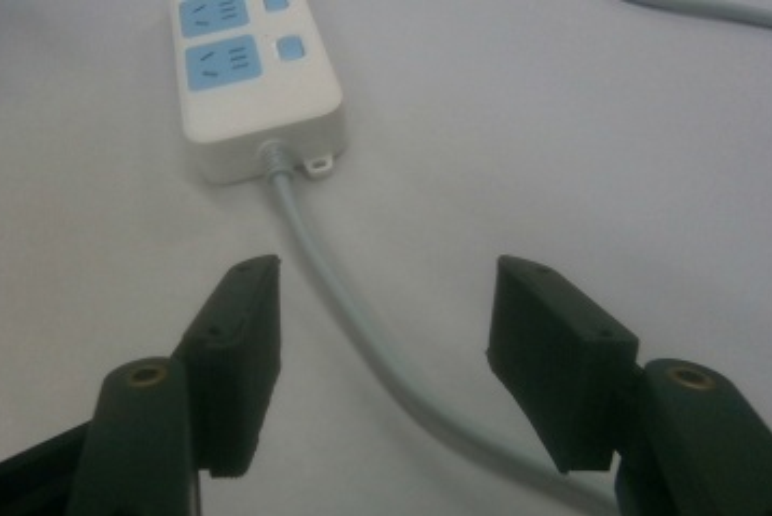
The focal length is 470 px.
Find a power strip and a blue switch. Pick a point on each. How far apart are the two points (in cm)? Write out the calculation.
Power strip: pixel (257, 80), depth ≈ 21.2 cm
Blue switch: pixel (290, 46), depth ≈ 22.3 cm
Difference in the image plane ≈ 2.5 cm
Depth difference = 22.3 - 21.2 = 1.1 cm
Straight-line distance = sqrt(difference in the image plane^2 + depth difference^2) = sqrt(2.5^2 + 1.1^2) = 2.7 cm
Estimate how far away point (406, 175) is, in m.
0.216
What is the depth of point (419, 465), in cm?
15.5
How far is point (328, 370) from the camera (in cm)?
17.3
